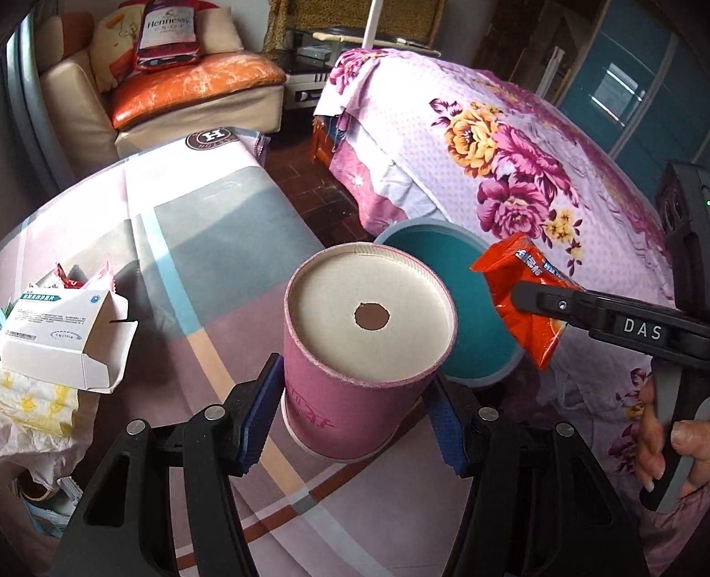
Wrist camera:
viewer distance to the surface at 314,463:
6.1 in
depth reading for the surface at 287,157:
43.3 in
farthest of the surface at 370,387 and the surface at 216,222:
the surface at 216,222
